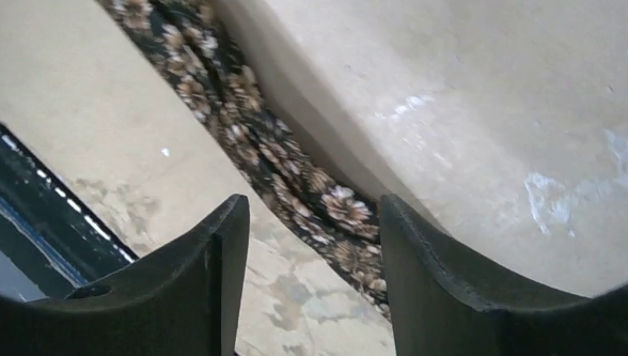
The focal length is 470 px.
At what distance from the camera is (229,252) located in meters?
0.114

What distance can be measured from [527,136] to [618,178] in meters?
0.043

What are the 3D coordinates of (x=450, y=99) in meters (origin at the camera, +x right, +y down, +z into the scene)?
(0.065, -0.037, 0.219)

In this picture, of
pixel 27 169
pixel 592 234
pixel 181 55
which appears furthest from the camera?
pixel 27 169

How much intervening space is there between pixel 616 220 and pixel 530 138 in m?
0.055

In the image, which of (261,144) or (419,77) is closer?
(419,77)

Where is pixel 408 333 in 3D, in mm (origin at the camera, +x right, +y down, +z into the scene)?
(21, 34, 104)

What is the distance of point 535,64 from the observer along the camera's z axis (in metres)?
0.199

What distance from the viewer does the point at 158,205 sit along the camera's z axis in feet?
1.065

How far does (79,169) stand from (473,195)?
0.903 ft

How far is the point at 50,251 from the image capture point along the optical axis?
384 mm

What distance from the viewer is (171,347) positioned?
0.072 metres

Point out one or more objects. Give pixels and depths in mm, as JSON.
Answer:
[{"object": "necktie", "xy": [209, 73], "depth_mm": 252}]

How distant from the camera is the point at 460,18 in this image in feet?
0.666

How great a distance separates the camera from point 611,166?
0.670ft

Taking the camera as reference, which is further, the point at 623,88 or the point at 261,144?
the point at 261,144

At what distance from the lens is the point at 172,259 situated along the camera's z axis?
0.302ft

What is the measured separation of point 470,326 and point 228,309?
0.068 m
